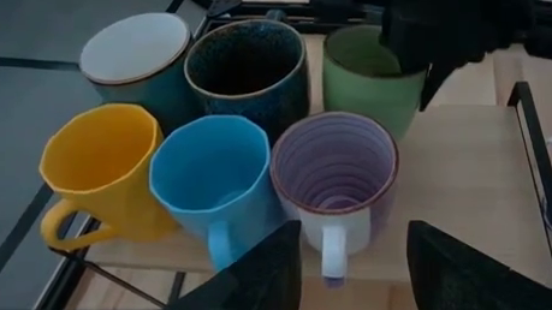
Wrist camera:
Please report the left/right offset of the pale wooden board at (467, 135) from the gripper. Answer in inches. right by 5.1 inches
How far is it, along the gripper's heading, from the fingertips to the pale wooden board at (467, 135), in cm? roughly 28.6 centimeters
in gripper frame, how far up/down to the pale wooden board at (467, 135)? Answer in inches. down by 1.6 inches
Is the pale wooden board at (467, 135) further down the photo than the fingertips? no
